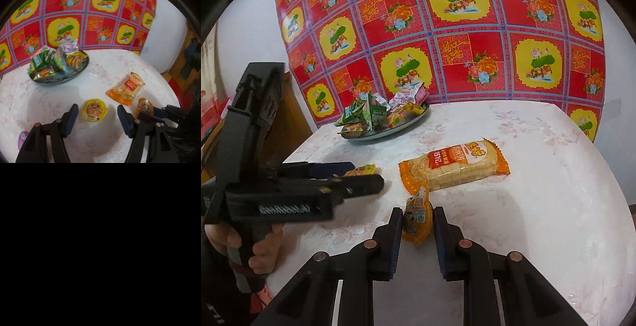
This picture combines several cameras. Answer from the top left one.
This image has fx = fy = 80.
Prompt: Is the breadth of the round yellow jelly cup seen at (94, 110) smaller than 0.06 meters? Answer yes or no.
Response: yes

